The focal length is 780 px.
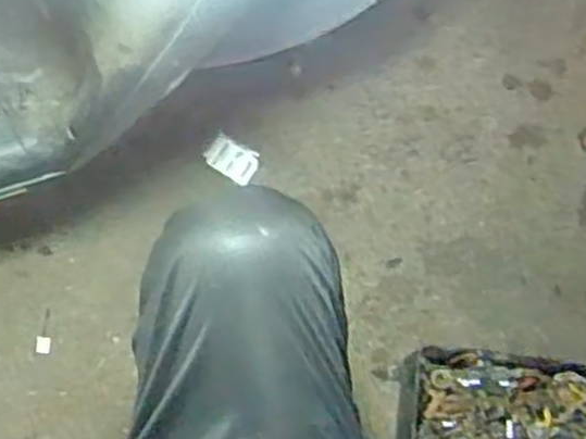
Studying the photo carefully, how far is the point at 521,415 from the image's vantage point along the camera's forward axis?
39.64 inches

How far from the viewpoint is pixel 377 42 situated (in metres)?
1.15

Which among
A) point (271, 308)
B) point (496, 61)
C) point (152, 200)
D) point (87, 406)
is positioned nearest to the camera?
point (271, 308)

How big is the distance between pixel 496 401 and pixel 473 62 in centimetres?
47.0

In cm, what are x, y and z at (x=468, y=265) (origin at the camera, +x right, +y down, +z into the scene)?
(22.2, 6.2, 109.3)

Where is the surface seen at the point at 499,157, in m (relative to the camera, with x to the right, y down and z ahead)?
(0.269, -0.083, 1.133)

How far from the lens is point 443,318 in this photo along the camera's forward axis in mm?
1073

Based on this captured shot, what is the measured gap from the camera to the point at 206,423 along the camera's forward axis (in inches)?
21.54

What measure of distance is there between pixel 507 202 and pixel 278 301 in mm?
632

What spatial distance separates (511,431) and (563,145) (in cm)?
40.1

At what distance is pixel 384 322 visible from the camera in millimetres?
1070

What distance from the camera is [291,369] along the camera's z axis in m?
0.56

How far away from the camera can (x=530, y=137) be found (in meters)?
1.15

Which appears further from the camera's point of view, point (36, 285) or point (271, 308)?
point (36, 285)

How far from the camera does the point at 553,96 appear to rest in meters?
1.18

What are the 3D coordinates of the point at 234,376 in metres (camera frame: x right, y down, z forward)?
(-0.043, 0.112, 0.553)

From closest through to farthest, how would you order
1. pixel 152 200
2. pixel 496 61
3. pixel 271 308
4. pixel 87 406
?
pixel 271 308
pixel 87 406
pixel 152 200
pixel 496 61

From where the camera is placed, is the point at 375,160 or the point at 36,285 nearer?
the point at 36,285

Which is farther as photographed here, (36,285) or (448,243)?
(448,243)

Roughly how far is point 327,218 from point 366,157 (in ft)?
0.35

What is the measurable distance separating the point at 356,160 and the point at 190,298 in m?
0.59

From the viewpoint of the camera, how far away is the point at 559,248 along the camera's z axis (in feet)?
3.66

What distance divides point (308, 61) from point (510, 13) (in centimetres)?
29.9
